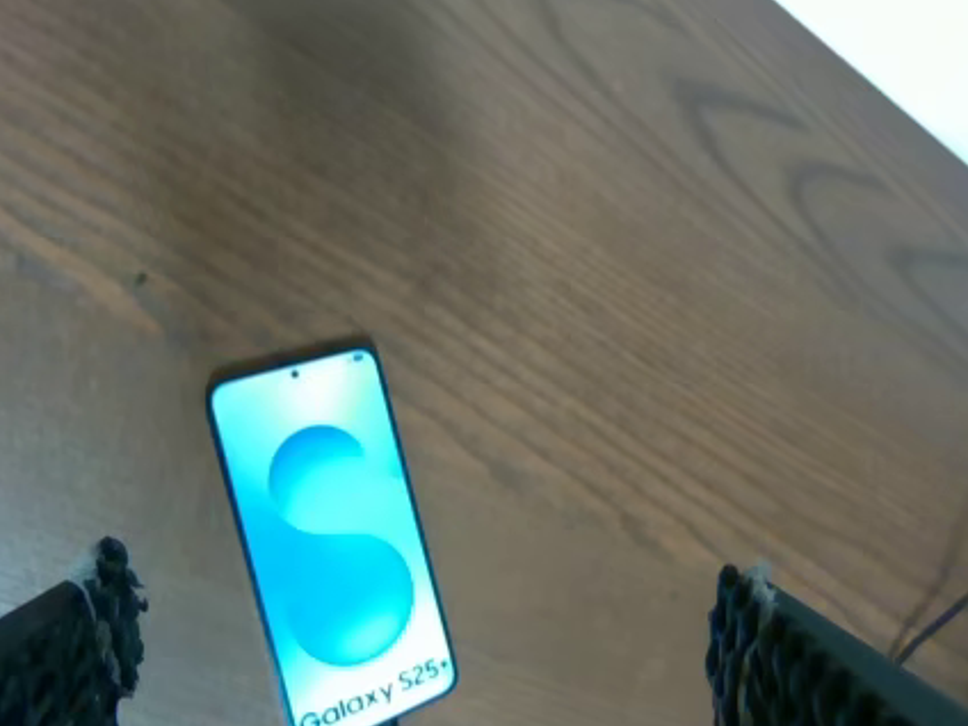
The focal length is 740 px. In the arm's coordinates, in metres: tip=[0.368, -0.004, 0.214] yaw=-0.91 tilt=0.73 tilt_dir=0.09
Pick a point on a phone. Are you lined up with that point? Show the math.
Phone: at (304, 434)
Where the gripper would land if lowered vertically: (186, 510)
Error right in the picture: about 0.043 m
Error up in the picture: about 0.030 m
Picture right, in the arm's axes = (cos(yaw), sin(yaw)) = (cos(-0.91), sin(-0.91)) = (0.614, -0.790)
Picture up, in the arm's axes = (-sin(yaw), cos(yaw)) = (0.790, 0.614)
Move = error right * picture right + error up * picture up = 0.043 * (0.614, -0.790) + 0.030 * (0.790, 0.614) = (0.050, -0.016) m
New position = tip + move = (0.368, -0.004) + (0.050, -0.016) = (0.418, -0.020) m
Length of the move = sqrt(0.050^2 + (-0.016)^2) = 0.052 m
Lined up (within 0.02 m)? 0.052 >= 0.02, so no
